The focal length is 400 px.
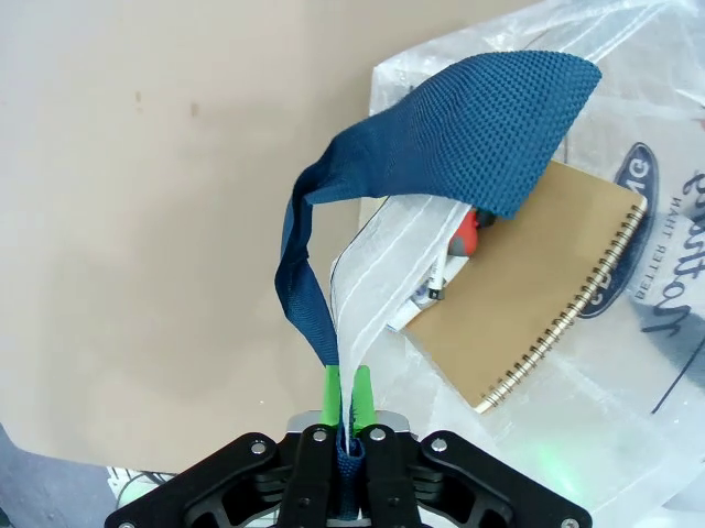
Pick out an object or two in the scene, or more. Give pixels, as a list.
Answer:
- navy strap (441, 144)

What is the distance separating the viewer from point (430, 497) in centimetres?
9.2

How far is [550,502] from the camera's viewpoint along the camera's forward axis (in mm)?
69

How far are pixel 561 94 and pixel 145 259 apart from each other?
0.270m

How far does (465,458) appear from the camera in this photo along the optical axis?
0.087m

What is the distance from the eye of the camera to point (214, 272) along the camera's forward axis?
0.271 metres

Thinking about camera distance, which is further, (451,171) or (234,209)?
(234,209)

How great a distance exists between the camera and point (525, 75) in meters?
0.085

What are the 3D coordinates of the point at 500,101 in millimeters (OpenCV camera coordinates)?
(35, -46, 89)

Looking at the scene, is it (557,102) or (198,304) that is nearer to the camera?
(557,102)

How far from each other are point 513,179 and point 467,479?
0.073 meters

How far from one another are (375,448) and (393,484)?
14mm

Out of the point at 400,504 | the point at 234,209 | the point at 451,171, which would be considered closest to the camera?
the point at 400,504

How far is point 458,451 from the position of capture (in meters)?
0.089

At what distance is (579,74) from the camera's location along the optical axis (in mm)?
82

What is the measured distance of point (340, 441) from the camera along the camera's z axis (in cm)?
9.6

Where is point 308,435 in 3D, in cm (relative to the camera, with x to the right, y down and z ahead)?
(-1.3, 3.8, 9.4)

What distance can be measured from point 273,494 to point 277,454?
0.012 meters
